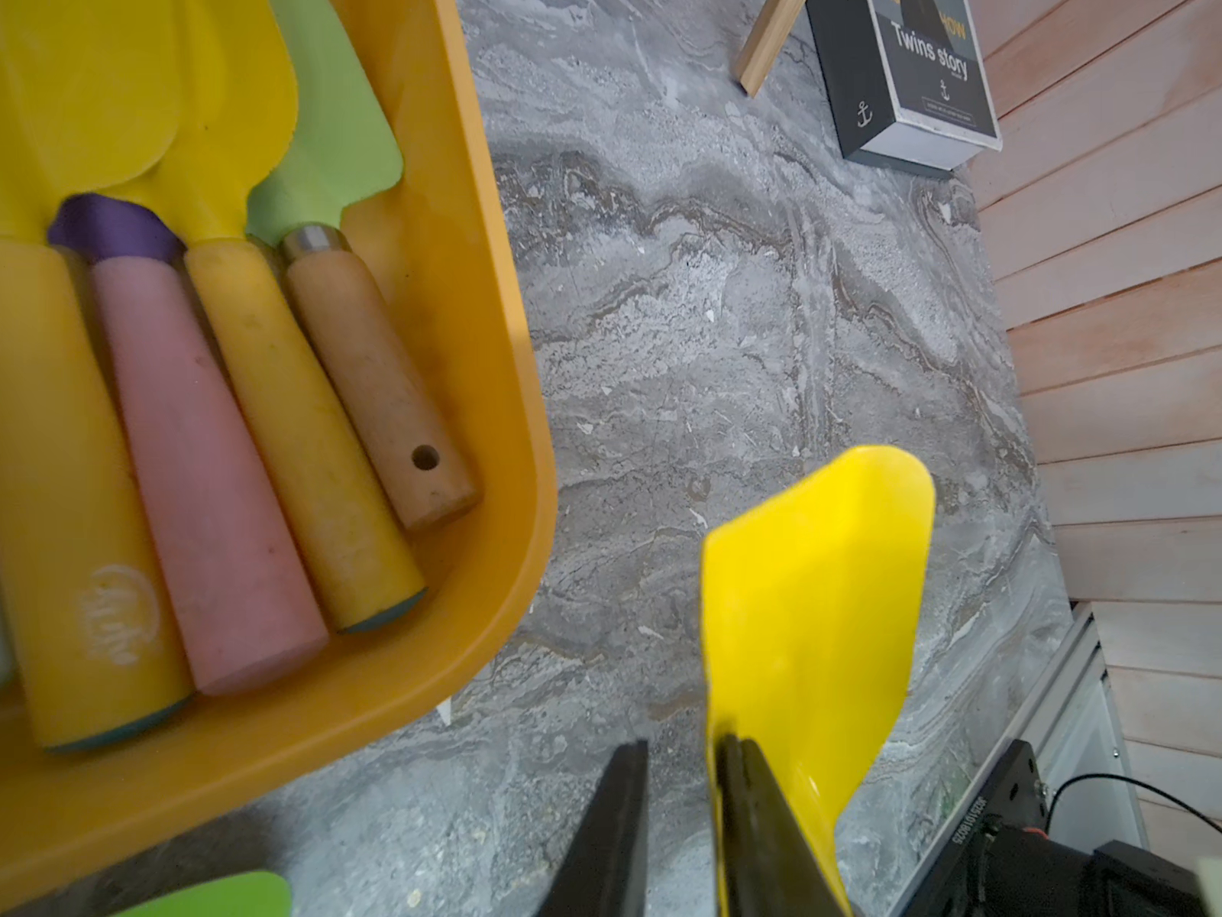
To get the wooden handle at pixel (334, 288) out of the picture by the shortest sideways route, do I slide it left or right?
Left
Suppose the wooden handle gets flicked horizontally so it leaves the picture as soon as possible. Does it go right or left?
Left
